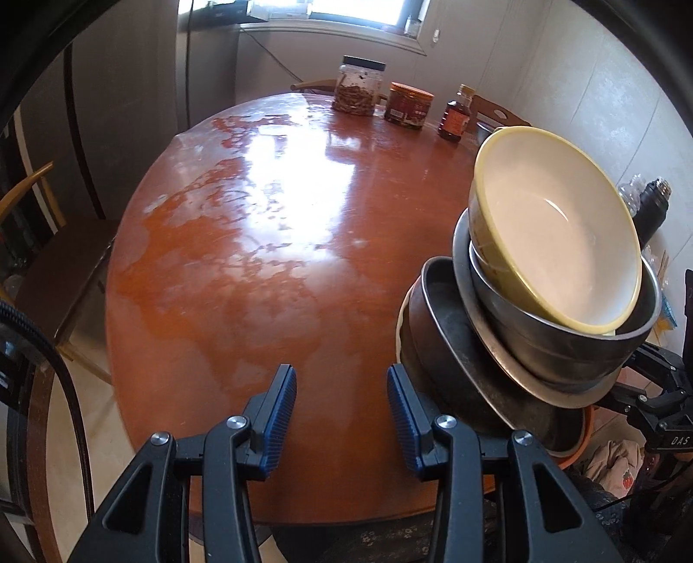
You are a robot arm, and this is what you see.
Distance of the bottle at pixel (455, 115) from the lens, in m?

Somewhere near 0.447m.

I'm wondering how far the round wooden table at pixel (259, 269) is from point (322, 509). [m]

It comes to 0.155m.

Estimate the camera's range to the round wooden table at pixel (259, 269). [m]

0.179m, roughly.

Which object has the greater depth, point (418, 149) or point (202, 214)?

Probably point (418, 149).

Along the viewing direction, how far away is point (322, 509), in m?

Roughly 0.102m.

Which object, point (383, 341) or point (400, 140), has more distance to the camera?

Looks like point (400, 140).

